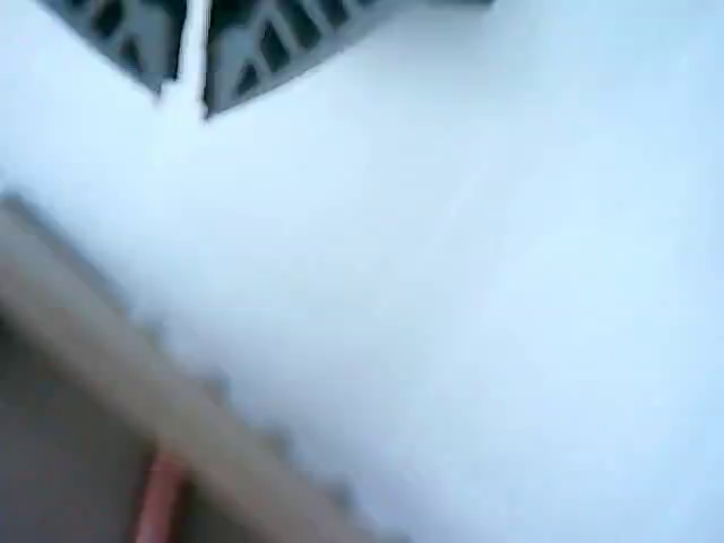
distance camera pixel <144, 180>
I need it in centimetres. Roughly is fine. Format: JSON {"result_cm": 24}
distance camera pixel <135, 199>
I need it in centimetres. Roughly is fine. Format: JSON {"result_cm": 24}
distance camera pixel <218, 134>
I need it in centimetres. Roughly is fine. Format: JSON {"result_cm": 24}
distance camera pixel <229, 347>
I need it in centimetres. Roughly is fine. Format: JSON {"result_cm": 23}
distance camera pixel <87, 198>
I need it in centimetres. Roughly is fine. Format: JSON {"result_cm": 23}
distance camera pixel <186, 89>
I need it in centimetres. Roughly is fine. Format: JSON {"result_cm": 24}
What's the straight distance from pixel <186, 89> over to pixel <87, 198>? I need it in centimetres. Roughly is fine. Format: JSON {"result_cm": 7}
